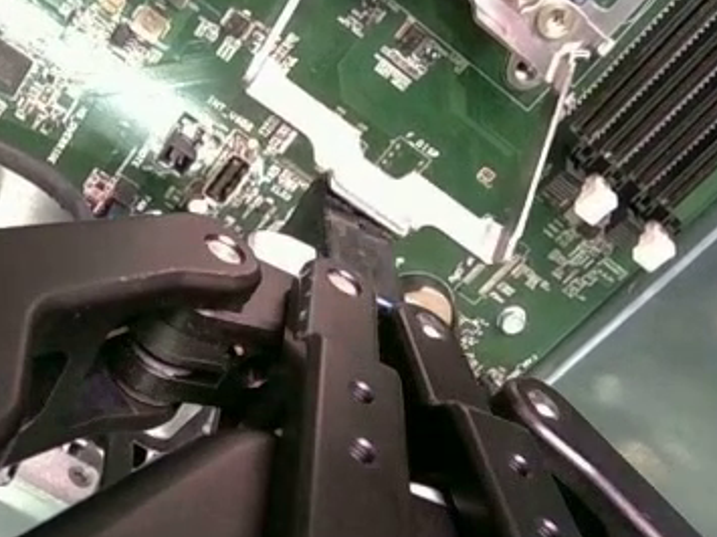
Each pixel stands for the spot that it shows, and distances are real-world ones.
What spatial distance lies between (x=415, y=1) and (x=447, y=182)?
1.80 inches

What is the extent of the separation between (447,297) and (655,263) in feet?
0.169

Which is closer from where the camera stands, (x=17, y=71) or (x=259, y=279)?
(x=259, y=279)

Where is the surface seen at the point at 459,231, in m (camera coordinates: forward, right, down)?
(0.211, 0.026, -0.010)

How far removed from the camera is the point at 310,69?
190mm

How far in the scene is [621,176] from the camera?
20.0cm

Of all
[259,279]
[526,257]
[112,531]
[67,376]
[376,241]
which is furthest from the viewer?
[526,257]

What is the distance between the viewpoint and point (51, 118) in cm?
19.1

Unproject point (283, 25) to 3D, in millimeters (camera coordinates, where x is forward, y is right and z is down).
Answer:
(183, -17, -56)

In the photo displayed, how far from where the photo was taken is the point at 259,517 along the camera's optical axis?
0.080 metres

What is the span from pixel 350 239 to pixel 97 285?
68mm

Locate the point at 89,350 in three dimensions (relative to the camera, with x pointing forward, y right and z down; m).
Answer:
(0.099, -0.034, 0.010)

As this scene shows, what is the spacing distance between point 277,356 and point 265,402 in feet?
0.033

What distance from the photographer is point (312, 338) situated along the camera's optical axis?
0.349ft

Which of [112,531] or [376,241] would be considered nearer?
[112,531]

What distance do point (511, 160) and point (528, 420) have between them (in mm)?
97

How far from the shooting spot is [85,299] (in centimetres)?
9.1

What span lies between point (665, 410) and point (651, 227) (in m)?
0.060

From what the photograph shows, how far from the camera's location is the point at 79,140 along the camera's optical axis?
0.194 metres

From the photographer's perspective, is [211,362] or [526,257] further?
[526,257]

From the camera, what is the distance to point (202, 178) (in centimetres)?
19.0

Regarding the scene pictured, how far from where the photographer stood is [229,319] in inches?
4.44

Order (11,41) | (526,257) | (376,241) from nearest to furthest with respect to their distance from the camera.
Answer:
(376,241)
(11,41)
(526,257)
